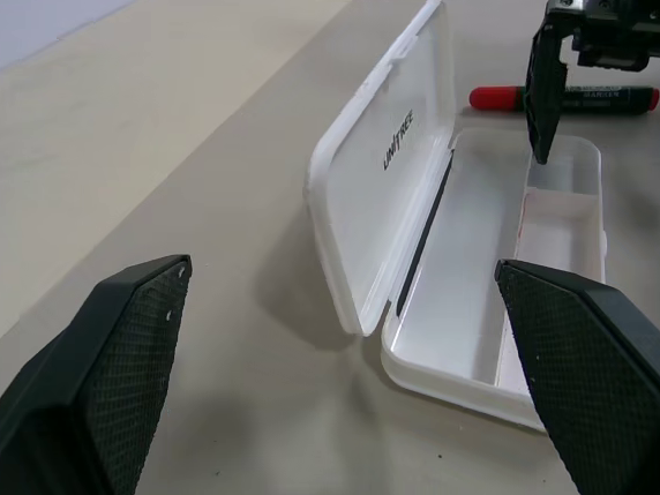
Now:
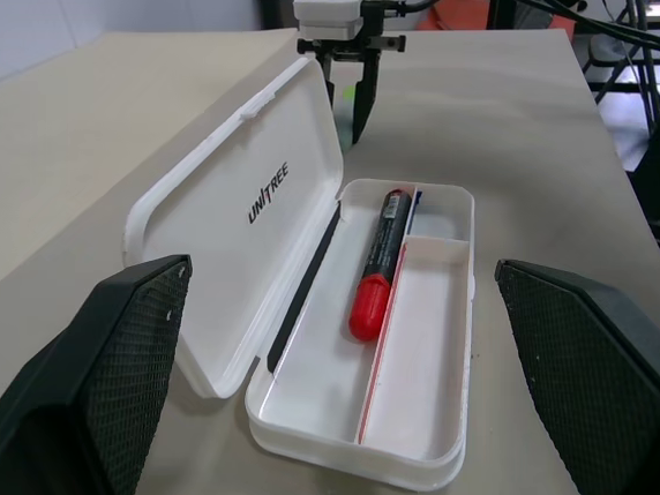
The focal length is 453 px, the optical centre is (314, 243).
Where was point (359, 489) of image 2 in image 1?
[490, 429]
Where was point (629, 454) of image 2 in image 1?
on the gripper
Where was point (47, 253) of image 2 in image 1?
[163, 193]
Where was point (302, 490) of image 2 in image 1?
[435, 426]
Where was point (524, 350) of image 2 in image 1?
on the gripper
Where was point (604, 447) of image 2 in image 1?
on the gripper
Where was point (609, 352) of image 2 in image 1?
on the gripper
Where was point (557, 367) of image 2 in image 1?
on the gripper
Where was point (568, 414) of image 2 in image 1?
on the gripper
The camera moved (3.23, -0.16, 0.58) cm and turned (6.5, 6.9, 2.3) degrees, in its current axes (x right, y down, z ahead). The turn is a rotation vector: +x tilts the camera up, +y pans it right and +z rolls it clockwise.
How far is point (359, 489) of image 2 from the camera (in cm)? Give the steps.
Same point in image 1: (490, 429)
Lens distortion: small
Corrected for the turn = (490, 429) rotated by (-6.5, -6.9, -2.3) degrees = (446, 477)
Disparity in x = 446 - 359 = 87 px
Pixels from centre = 446 - 314 = 132 px
Depth = (focal length * move right - pixels from centre * move ahead) / disparity = (453 * 3.23 - 132 * 0.58) / 87 = (1463.19 - 76.56) / 87 = 1386.63 / 87 = 15.9 cm
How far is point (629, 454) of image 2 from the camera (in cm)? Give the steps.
Same point in image 1: it moves with the camera, so can't triangulate
Estimated depth ~ 6.0 cm
